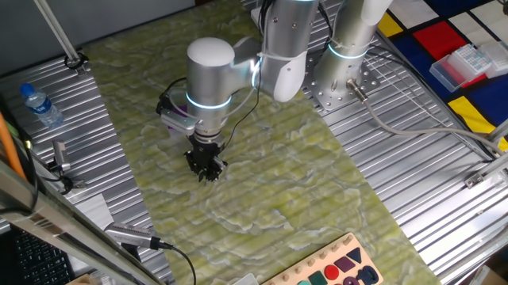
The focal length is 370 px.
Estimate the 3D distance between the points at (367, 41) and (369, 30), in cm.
5.0
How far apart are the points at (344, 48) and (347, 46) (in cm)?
1.4
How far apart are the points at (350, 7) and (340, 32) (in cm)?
8.7
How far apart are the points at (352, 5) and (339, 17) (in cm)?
7.4
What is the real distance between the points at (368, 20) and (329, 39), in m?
0.154
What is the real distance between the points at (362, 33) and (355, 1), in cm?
10.7
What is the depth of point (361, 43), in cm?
102.8
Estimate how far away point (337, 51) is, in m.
1.074
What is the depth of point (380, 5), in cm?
90.6
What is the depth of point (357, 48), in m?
1.046
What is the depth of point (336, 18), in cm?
101.9
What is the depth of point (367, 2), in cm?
88.5
